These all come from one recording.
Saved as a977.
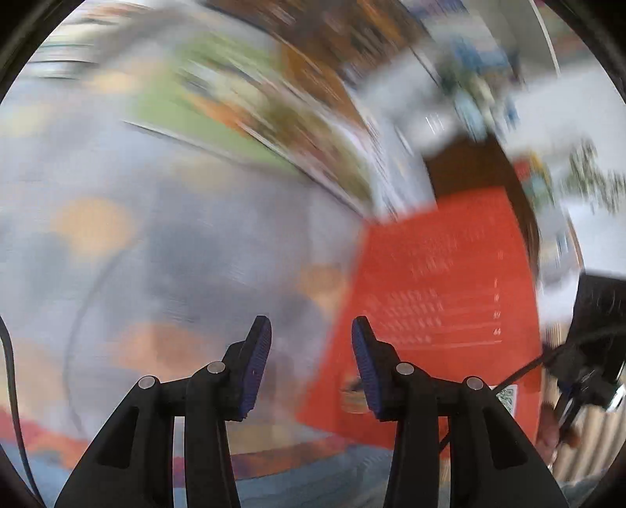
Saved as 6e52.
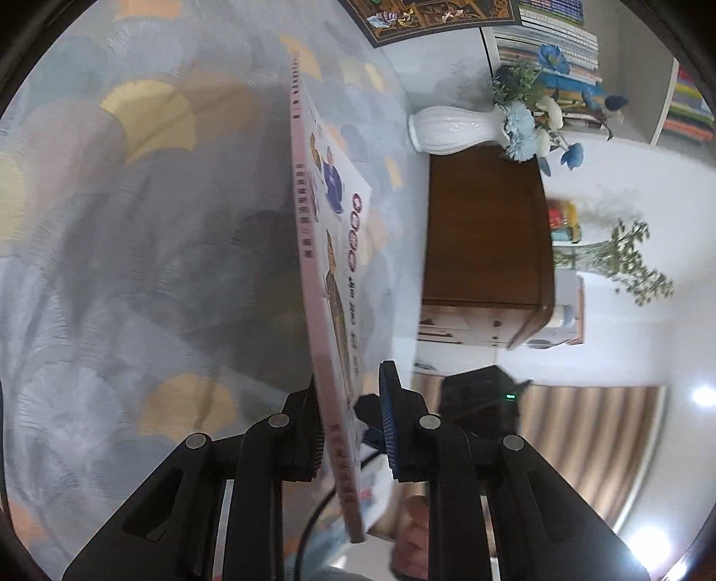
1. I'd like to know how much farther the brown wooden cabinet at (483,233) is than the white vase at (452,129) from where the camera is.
Roughly 2.9 inches.
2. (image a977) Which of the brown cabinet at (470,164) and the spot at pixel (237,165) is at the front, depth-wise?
The spot at pixel (237,165).
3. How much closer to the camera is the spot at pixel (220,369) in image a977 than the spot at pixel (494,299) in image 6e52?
13.3 inches.
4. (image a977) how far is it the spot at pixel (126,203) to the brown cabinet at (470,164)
Roughly 26.1 inches.
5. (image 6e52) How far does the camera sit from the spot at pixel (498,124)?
Roughly 12.8 inches.
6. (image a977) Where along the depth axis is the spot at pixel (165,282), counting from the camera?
Roughly 4.9 inches.
